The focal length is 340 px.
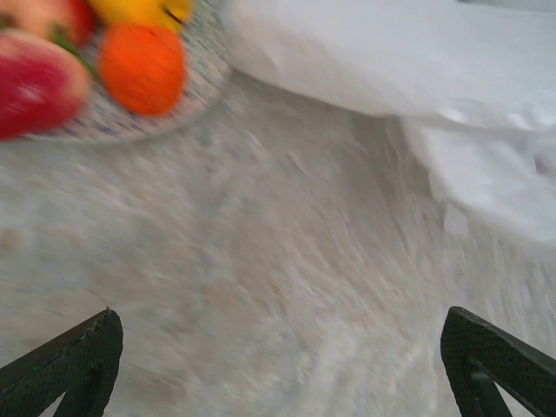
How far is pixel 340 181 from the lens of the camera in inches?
12.14

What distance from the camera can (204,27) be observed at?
329 millimetres

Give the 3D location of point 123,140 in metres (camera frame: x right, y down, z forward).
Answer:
(-0.113, -0.051, 0.250)

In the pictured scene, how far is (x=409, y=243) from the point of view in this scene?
11.88 inches

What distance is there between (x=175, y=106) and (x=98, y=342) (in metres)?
0.215

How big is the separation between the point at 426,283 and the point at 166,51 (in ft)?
0.885

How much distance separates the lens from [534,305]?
32.4 cm

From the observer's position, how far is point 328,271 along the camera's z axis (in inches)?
10.21

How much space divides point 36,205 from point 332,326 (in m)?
0.208

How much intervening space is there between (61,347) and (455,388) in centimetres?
9.6

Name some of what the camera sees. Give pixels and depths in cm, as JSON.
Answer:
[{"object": "plate", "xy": [204, 69], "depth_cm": 30.2}]

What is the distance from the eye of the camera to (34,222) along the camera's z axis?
0.203m

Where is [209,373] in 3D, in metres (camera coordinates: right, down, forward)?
(-0.039, 0.096, 0.198)

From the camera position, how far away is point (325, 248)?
26.8 centimetres

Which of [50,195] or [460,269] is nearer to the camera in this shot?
[50,195]

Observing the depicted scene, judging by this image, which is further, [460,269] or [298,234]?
[460,269]

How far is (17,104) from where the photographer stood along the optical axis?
19.1 centimetres

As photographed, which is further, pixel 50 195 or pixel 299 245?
pixel 299 245
